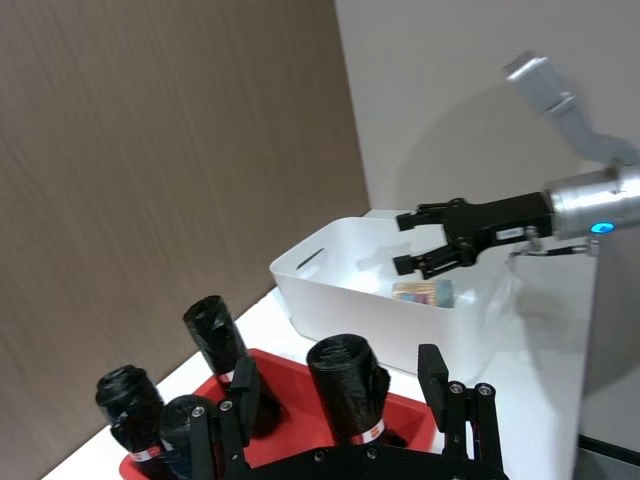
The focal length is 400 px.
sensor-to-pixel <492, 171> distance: 788 millimetres
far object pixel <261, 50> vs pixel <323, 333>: Pixel <261, 50>
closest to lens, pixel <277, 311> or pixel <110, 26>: Pixel <110, 26>
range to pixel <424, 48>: 752 millimetres
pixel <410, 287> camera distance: 627 millimetres
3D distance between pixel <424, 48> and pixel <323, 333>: 571 millimetres
